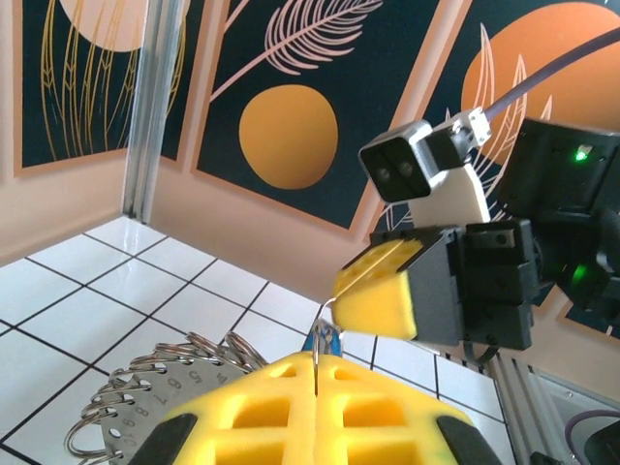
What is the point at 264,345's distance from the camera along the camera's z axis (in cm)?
52.2

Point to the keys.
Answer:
(324, 341)

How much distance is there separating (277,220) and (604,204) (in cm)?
53.0

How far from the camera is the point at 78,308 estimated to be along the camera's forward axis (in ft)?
1.550

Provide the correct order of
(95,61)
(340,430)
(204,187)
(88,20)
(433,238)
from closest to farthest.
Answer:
1. (340,430)
2. (433,238)
3. (88,20)
4. (95,61)
5. (204,187)

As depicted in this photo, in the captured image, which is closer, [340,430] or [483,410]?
[340,430]

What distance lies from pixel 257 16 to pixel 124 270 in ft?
1.459

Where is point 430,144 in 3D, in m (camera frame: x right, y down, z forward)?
(0.070, -0.051, 0.217)

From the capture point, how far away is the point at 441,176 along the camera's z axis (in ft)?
0.736

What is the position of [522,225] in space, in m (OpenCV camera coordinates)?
(0.113, -0.005, 0.200)

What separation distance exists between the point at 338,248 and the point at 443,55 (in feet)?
1.158

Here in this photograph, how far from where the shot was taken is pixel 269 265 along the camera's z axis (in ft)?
2.468

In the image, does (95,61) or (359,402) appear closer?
(359,402)

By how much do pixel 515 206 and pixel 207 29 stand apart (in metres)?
0.579

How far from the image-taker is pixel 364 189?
65.9 centimetres

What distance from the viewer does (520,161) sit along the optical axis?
0.840ft

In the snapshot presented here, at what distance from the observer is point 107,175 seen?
0.672 metres

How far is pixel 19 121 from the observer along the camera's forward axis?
47.7cm
